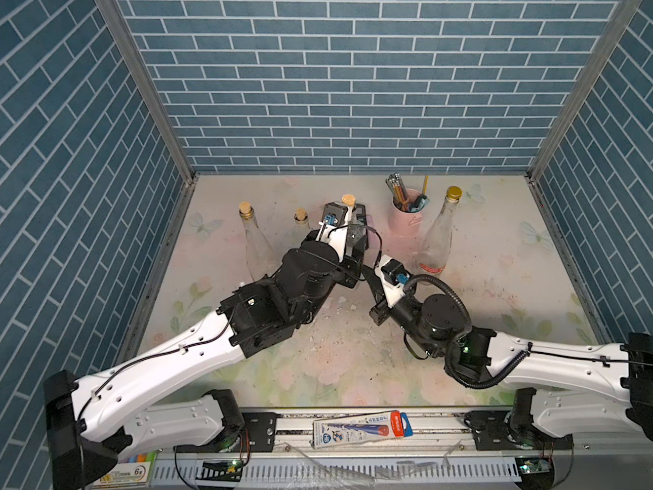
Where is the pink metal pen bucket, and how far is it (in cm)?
(403, 224), 101.4 cm
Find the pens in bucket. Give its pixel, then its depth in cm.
(401, 200), 101.0 cm
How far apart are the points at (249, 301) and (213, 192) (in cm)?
79.3
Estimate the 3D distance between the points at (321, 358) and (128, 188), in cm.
64.5
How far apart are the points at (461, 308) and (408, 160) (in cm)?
83.1
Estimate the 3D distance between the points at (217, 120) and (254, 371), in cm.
72.3
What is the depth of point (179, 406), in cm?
57.9
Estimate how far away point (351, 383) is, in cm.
82.0
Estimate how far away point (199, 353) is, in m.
0.443
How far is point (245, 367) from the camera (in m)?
0.840
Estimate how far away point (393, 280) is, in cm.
59.5
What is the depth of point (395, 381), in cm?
82.2
